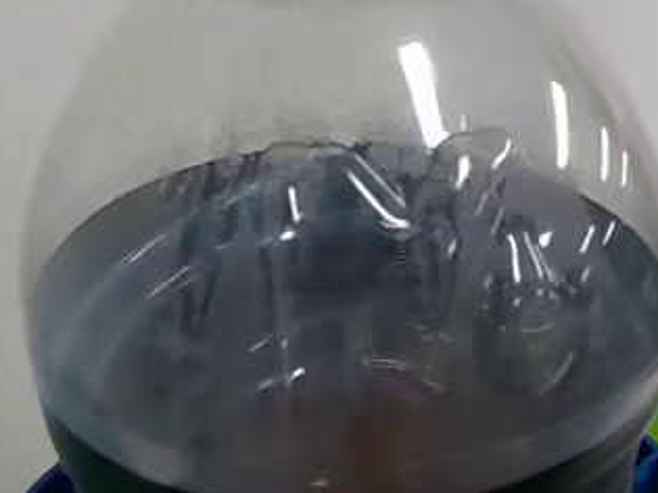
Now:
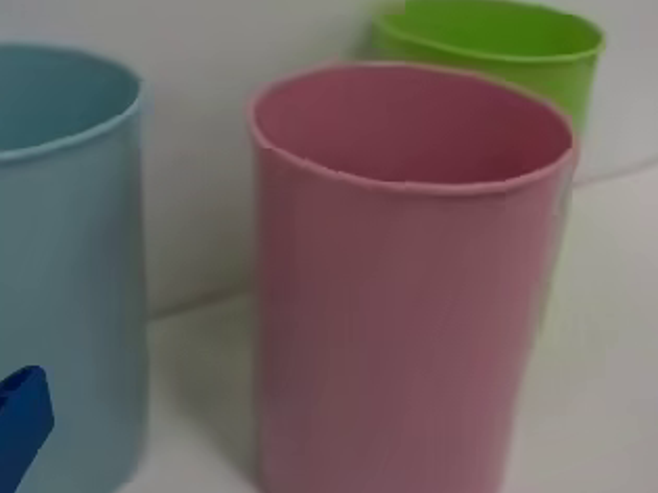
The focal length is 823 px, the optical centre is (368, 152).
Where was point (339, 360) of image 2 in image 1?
out of view
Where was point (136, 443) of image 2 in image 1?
out of view
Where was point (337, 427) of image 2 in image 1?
out of view
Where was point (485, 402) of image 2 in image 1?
out of view
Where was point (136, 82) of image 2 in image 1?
out of view
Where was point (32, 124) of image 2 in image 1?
out of view
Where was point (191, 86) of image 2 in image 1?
out of view
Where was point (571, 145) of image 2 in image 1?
out of view
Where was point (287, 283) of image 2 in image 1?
out of view
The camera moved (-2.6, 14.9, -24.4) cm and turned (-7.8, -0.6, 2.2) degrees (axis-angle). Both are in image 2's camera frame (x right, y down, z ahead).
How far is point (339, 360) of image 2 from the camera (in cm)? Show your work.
In image 1: out of view, so can't triangulate
Depth ≈ 38.5 cm
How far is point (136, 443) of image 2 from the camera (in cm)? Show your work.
In image 1: out of view, so can't triangulate
Depth ≈ 47.4 cm
